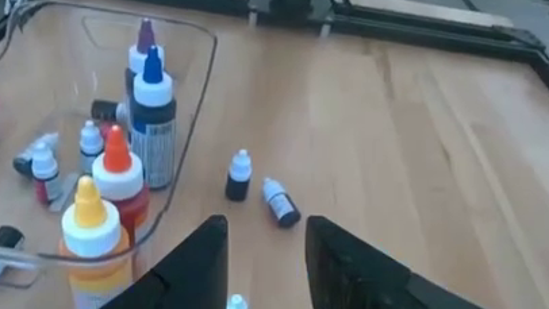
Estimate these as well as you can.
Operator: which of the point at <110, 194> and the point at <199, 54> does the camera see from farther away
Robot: The point at <199, 54>.
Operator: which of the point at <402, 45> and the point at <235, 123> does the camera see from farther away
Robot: The point at <402, 45>.
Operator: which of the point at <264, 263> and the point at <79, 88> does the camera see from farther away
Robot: The point at <79, 88>.
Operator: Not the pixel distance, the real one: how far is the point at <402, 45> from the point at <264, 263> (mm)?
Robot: 463 millimetres.
